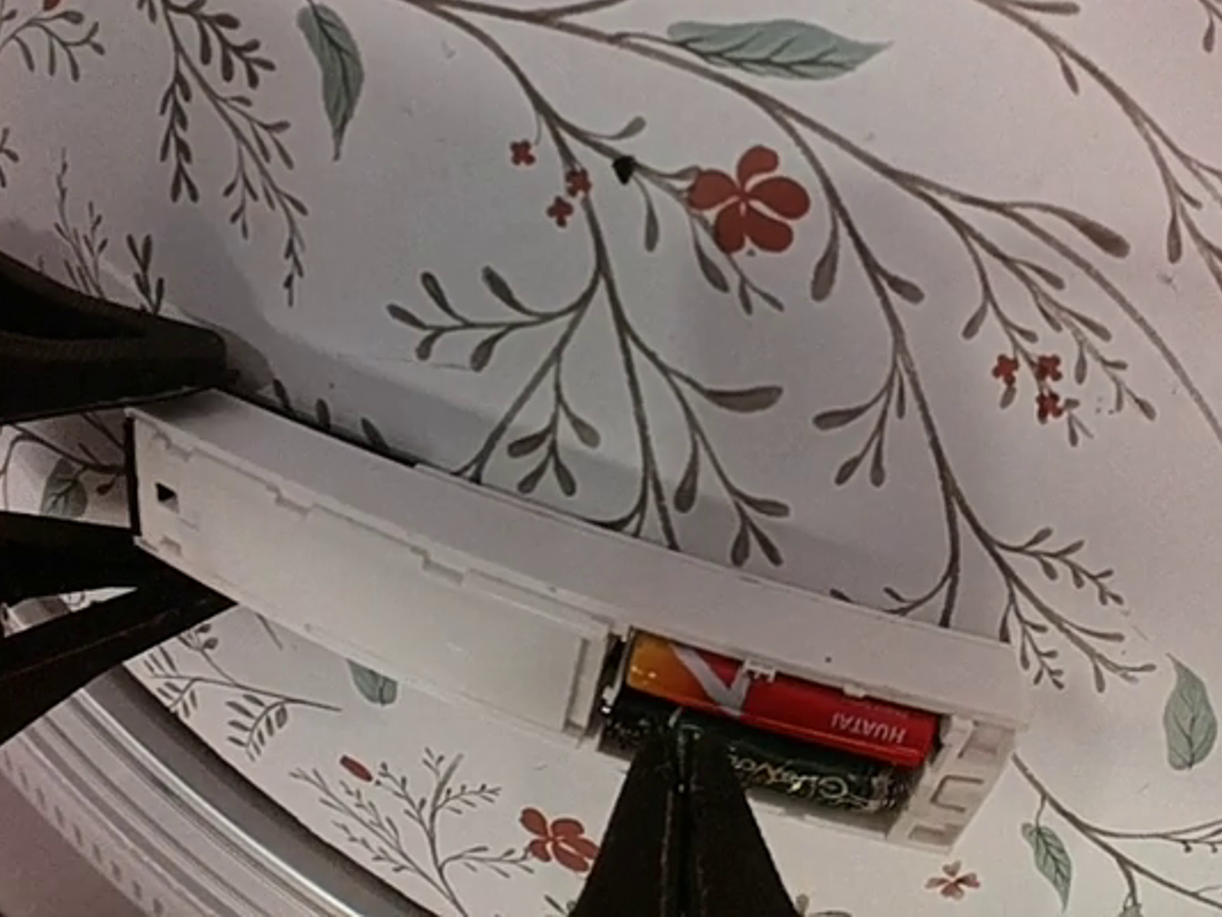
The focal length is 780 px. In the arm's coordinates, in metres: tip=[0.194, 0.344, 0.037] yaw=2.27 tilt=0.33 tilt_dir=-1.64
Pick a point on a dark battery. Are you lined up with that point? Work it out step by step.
Dark battery: at (828, 778)
Where the gripper would land: (722, 646)
Offset right in the picture ≈ 0.019 m
Offset up in the picture ≈ -0.007 m
Picture right, in the arm's axes = (cos(yaw), sin(yaw)) = (cos(2.27), sin(2.27)) = (-0.644, 0.765)
Picture up, in the arm's axes = (-sin(yaw), cos(yaw)) = (-0.765, -0.644)
Move = offset right × picture right + offset up × picture up = 0.019 × (-0.644, 0.765) + (-0.007) × (-0.765, -0.644) = (-0.007, 0.019) m
Goal = tip + move = (0.194, 0.344) + (-0.007, 0.019) = (0.187, 0.363) m
Length of the move = √((-0.007)² + 0.019²) = 0.02025 m
Lined up (within 0.02 m)? 0.02025 ≥ 0.02, so no
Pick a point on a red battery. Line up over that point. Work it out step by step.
Red battery: at (695, 677)
Where the gripper would land: (722, 646)
Offset right in the picture ≈ 0.001 m
Offset up in the picture ≈ 0.009 m (as if seen from straight overhead; perspective puts the point's pixel below the landing spot)
Picture right, in the arm's axes = (cos(yaw), sin(yaw)) = (cos(2.27), sin(2.27)) = (-0.644, 0.765)
Picture up, in the arm's axes = (-sin(yaw), cos(yaw)) = (-0.765, -0.644)
Move = offset right × picture right + offset up × picture up = 0.001 × (-0.644, 0.765) + 0.009 × (-0.765, -0.644) = (-0.008, -0.005) m
Goal = tip + move = (0.194, 0.344) + (-0.008, -0.005) = (0.186, 0.339) m
Length of the move = √((-0.008)² + (-0.005)²) = 0.009 m
Lined up before the move (within 0.02 m)? 0.009 < 0.02, so yes
